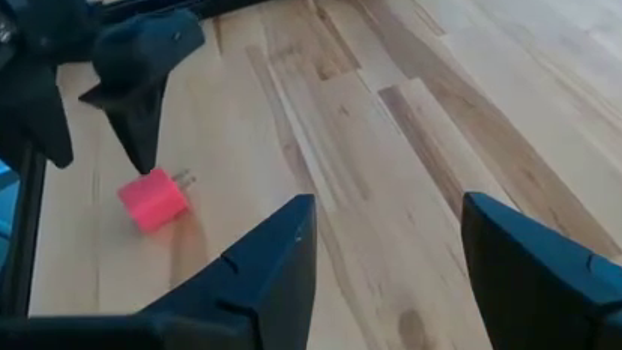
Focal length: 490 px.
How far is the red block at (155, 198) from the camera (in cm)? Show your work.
Physical size ≈ 4.1 cm
Endpoints: (129, 214), (177, 185)
Size in the image = sqrt((177 - 129)^2 + (214 - 185)^2) = 56 px
Depth = focal length * physical size / size in the image = 490 * 4.1 / 56 = 35.9 cm
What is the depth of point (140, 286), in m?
0.358
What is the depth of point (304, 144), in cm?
43.7
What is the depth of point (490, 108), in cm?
43.9
